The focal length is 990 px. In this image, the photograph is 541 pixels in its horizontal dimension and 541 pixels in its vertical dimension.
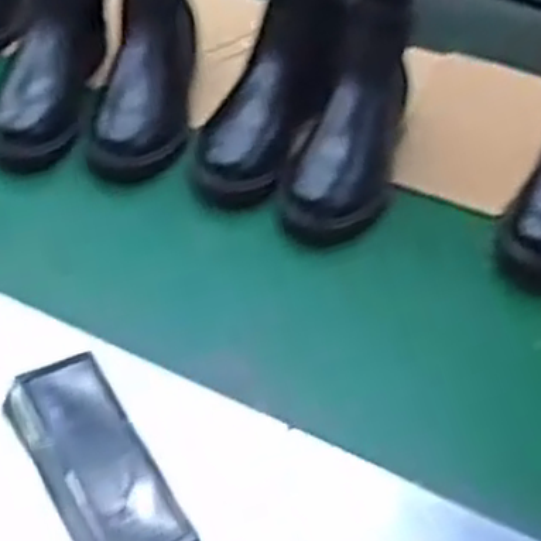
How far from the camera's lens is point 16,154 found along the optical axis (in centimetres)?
85.7

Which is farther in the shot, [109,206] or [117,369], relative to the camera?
[109,206]

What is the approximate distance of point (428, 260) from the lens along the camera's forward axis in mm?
823

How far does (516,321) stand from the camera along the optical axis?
31.40 inches

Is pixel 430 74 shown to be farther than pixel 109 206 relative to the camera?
Yes

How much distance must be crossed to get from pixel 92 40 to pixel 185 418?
43.5 centimetres

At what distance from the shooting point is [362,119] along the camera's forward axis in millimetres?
873

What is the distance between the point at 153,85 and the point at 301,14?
5.86 inches

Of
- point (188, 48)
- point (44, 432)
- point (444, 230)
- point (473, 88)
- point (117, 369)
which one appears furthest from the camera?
point (473, 88)

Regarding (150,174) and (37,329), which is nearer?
(37,329)

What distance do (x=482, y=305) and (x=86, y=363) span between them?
0.331 meters

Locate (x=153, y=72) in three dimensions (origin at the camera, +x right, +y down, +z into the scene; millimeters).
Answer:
(-109, -183, 905)

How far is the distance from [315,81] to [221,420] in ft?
1.142

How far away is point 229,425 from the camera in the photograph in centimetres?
66.2

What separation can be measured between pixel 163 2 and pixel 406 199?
0.944 ft

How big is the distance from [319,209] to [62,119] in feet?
0.828

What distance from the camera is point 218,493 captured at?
63.7 centimetres

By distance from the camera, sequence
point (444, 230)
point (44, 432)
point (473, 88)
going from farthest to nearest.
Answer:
point (473, 88) → point (444, 230) → point (44, 432)

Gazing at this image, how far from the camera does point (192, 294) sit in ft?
2.721

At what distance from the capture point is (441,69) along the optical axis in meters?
1.076

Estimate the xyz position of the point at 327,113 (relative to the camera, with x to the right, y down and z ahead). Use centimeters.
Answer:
(4.9, -13.7, 87.1)

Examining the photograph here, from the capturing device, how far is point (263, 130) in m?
0.883

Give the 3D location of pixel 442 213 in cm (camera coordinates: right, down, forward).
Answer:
(14.7, -4.9, 87.1)
